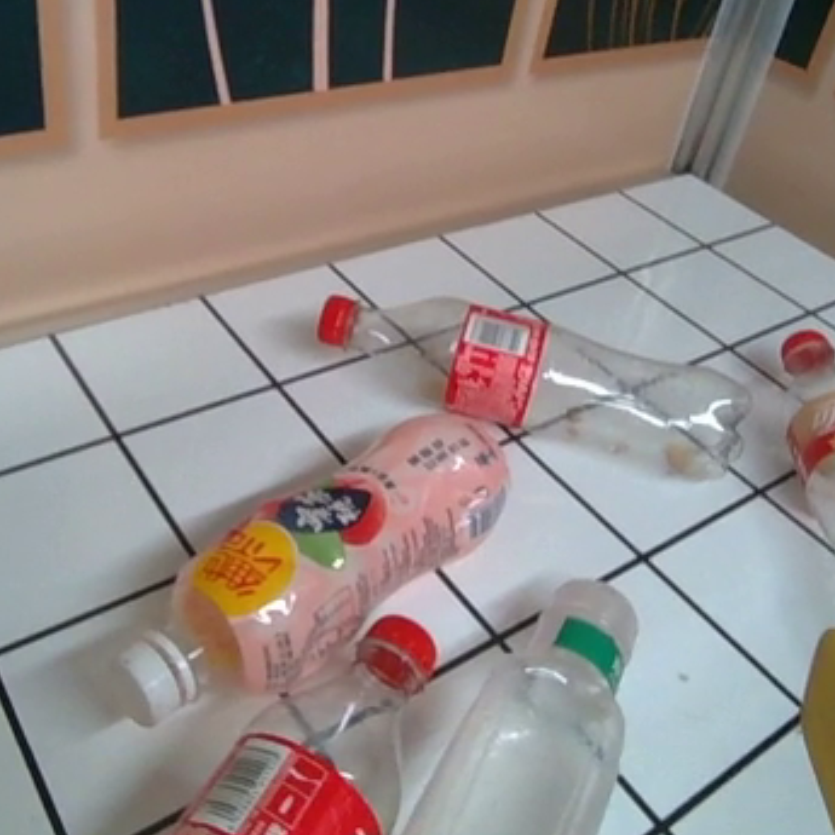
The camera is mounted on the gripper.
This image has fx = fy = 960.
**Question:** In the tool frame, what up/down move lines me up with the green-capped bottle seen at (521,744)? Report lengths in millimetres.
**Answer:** 213 millimeters down.

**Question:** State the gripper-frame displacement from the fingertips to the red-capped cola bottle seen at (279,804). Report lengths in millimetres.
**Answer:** 27 millimeters left, 198 millimeters down, 134 millimeters forward.

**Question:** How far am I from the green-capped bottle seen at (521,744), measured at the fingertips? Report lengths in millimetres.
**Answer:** 278 millimeters.

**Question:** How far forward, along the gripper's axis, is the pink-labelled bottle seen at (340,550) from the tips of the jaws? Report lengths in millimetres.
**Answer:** 239 millimeters.

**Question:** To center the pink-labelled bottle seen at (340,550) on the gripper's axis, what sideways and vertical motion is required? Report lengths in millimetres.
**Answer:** 10 millimeters left, 183 millimeters down.

